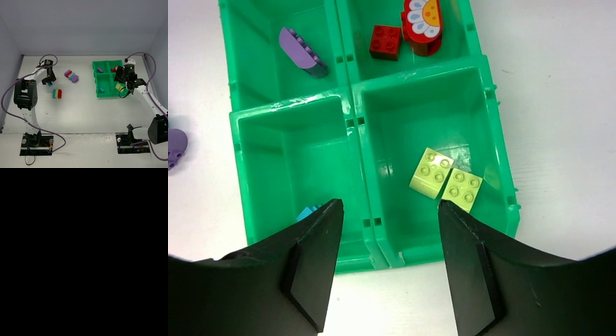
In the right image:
Do you know how wide the red brick at (385, 41) is?
~3.3 cm

the purple lego at (302, 51) how wide
~2.5 cm

Straight-line distance, the purple lego at (302, 51) to the red brick at (385, 41)?
~9.5 cm

please estimate depth for the red brick at (385, 41)
~30.9 cm

